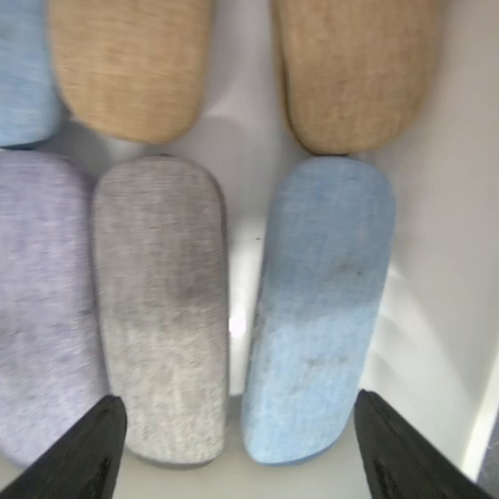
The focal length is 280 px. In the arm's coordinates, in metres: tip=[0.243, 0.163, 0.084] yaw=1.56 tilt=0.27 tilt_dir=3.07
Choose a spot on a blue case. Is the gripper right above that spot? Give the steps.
Blue case: pixel (332, 210)
Where the gripper would land: (240, 314)
Error right in the image ~ 0.038 m
Error up in the image ~ 0.060 m
Image right, in the arm's axes = (cos(yaw), sin(yaw)) = (cos(1.56), sin(1.56)) = (0.011, 1.000)
Image up, in the arm's axes = (-sin(yaw), cos(yaw)) = (-1.000, 0.011)
Move = error right * image right + error up * image up = 0.038 * (0.011, 1.000) + 0.060 * (-1.000, 0.011) = (-0.060, 0.039) m
Goal = tip + move = (0.243, 0.163) + (-0.060, 0.039) = (0.183, 0.202) m
Length of the move = sqrt((-0.060)**2 + 0.039**2) = 0.072 m
Lined up (within 0.02 m)? 0.072 >= 0.02, so no
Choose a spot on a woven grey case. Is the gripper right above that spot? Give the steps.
Woven grey case: pixel (158, 203)
Where the gripper would land: (240, 314)
Error right in the image ~ -0.035 m
Error up in the image ~ 0.063 m
Image right, in the arm's axes = (cos(yaw), sin(yaw)) = (cos(1.56), sin(1.56)) = (0.011, 1.000)
Image up, in the arm's axes = (-sin(yaw), cos(yaw)) = (-1.000, 0.011)
Move = error right * image right + error up * image up = -0.035 * (0.011, 1.000) + 0.063 * (-1.000, 0.011) = (-0.063, -0.034) m
Goal = tip + move = (0.243, 0.163) + (-0.063, -0.034) = (0.180, 0.129) m
Length of the move = sqrt((-0.063)**2 + (-0.034)**2) = 0.072 m
Lined up (within 0.02 m)? 0.072 >= 0.02, so no
